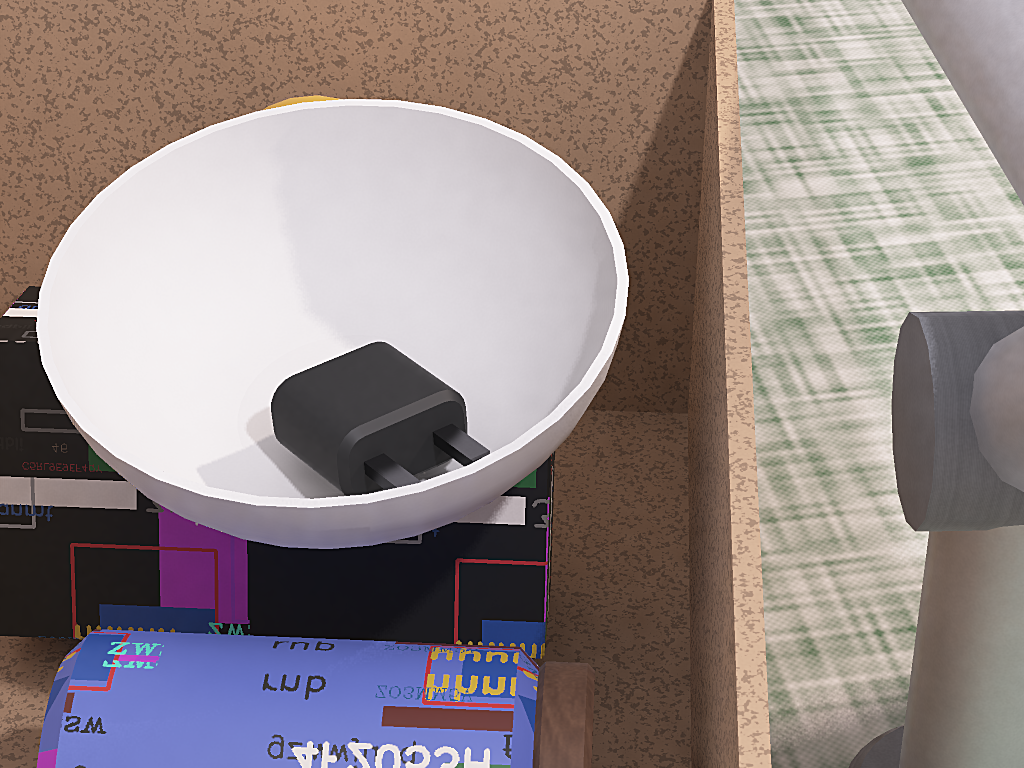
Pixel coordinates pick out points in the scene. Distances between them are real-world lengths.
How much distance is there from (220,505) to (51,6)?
26.0 cm

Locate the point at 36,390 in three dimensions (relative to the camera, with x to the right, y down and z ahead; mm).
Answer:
(-140, 2, 741)

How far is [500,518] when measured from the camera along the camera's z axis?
74.6 centimetres

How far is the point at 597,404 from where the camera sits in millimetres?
898

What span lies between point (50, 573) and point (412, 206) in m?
0.156

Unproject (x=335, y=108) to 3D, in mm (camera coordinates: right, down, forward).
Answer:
(-51, -80, 729)

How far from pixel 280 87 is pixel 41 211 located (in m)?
0.099

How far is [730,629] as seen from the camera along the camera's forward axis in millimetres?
553

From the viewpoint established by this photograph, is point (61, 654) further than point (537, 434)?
Yes

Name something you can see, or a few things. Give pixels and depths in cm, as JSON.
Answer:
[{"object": "plug", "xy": [372, 420], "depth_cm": 66.4}]

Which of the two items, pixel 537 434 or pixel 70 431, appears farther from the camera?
pixel 70 431

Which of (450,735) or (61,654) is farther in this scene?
(61,654)

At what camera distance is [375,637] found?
0.760 m

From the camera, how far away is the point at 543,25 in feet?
2.679

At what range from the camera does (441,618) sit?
757 millimetres

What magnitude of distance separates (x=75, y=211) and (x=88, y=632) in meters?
0.170

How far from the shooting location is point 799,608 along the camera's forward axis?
0.812m

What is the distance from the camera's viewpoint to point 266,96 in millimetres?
836
